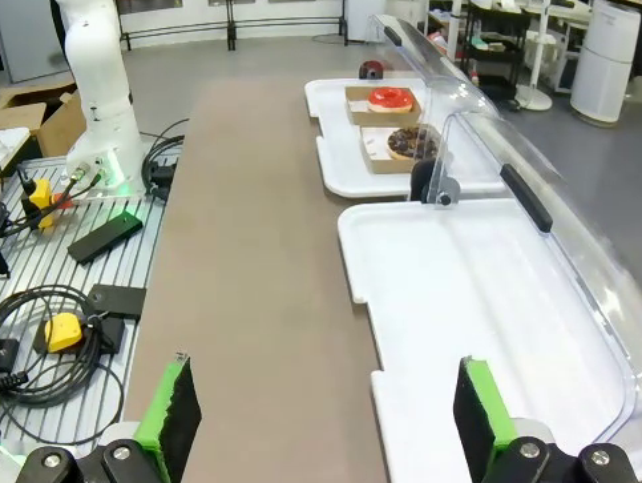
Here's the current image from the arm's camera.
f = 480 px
the arm bases located at (110, 164) distance from lens: 97cm
sensor-to-spot at (499, 45) distance: 286cm
closer to camera (the spot at (323, 33) vs the spot at (472, 201)): The spot at (472, 201)
true distance the spot at (499, 45) to the arm bases located at (110, 164): 274cm
direct distance the spot at (323, 33)–the spot at (243, 31): 70cm
depth to the spot at (347, 228): 66cm
camera depth of the spot at (33, 478): 9cm
